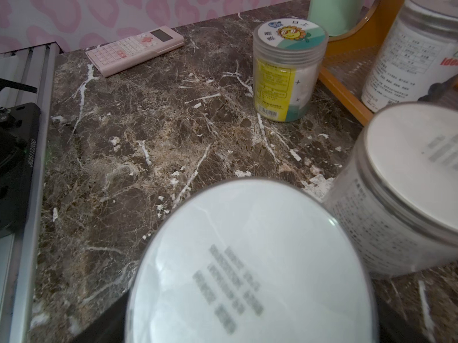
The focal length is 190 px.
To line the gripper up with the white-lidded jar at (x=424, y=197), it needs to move 8 cm to the right.
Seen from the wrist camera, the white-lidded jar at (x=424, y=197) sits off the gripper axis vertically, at 4 cm up.
